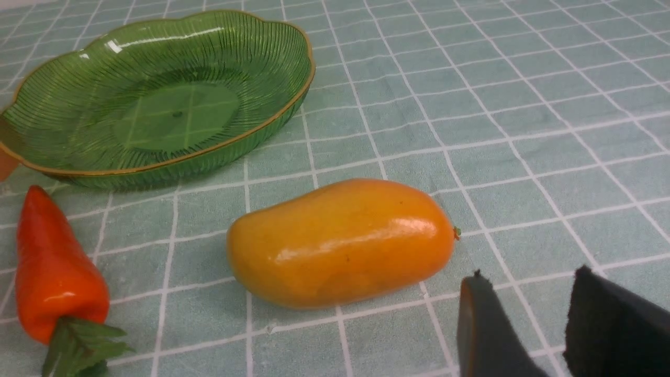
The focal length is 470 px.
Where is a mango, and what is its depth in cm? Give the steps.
Position in the image: (326, 250)
Edge pixels: (234, 276), (444, 213)
Size in the image = sqrt((444 - 234)^2 + (276 - 213)^2) = 219 px
Physical size: about 11.2 cm
Distance = focal length * physical size / size in the image = 470 * 11.2 / 219 = 24.0 cm
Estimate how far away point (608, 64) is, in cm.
40.9
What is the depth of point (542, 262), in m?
0.263
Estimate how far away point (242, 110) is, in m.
0.411
